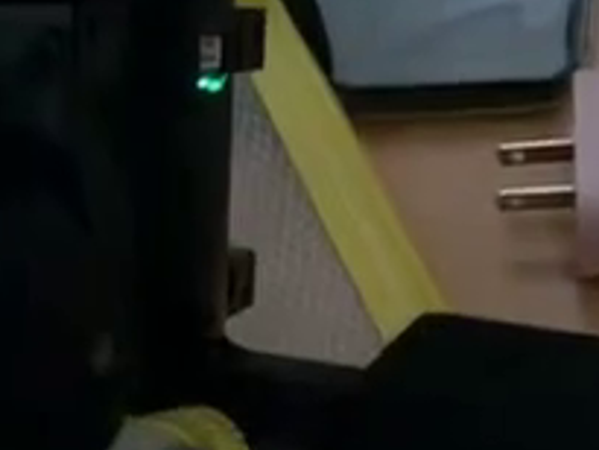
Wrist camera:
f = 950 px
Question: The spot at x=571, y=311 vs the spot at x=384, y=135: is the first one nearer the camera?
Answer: yep

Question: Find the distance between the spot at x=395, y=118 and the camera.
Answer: roughly 26.0 cm

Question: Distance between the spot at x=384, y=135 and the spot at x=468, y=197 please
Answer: roughly 3.1 cm

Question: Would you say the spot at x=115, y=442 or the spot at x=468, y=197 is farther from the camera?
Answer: the spot at x=468, y=197

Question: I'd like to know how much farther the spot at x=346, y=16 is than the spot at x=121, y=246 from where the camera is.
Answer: roughly 15.1 cm

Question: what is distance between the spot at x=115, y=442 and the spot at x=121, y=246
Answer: roughly 2.7 cm

